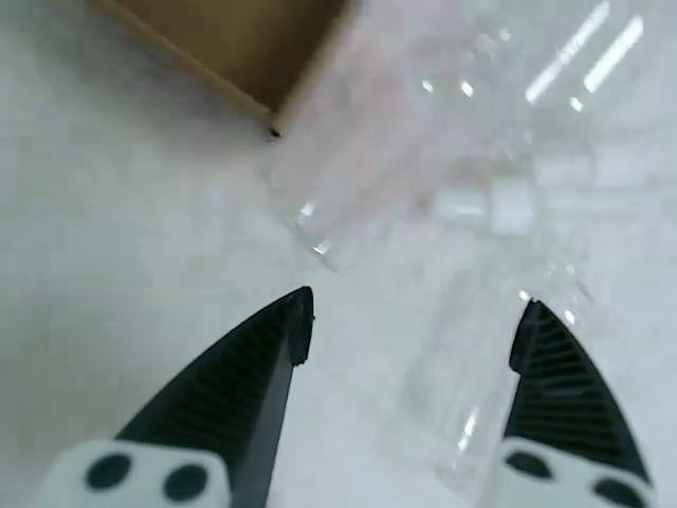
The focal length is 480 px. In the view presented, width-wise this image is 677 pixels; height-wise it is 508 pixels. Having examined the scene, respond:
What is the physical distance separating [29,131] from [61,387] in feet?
0.359

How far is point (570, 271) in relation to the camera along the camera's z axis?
0.223m

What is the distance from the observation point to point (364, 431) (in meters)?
0.222

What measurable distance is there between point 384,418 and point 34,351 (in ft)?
0.515

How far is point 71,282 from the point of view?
0.204 metres

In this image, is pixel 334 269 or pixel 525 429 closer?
pixel 525 429

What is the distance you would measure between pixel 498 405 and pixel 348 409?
2.86 inches

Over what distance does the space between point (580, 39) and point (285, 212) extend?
15.1 centimetres

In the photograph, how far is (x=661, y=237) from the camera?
0.224m

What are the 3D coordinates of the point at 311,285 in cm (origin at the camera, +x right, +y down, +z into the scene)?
(-1.6, 1.4, 21.4)

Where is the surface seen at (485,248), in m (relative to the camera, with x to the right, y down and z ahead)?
(0.064, -0.003, 0.220)

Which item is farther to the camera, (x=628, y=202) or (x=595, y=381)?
(x=628, y=202)

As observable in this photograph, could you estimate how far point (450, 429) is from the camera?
228 millimetres

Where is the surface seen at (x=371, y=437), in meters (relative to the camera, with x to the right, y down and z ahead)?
(0.012, 0.086, 0.223)

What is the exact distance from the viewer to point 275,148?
207 millimetres

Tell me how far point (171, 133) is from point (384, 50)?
9.8cm

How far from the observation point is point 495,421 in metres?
0.230

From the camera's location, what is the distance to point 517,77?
0.700 ft

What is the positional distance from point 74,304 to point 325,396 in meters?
0.116

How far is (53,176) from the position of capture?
200 millimetres
